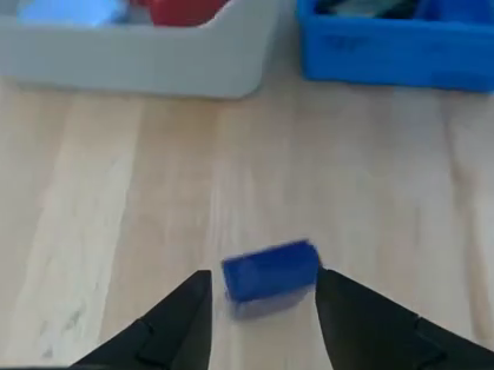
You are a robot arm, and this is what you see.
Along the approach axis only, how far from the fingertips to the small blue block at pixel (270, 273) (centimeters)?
2.9 cm
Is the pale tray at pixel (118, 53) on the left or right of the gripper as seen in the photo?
left
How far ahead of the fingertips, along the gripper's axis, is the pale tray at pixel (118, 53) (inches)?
4.8 in
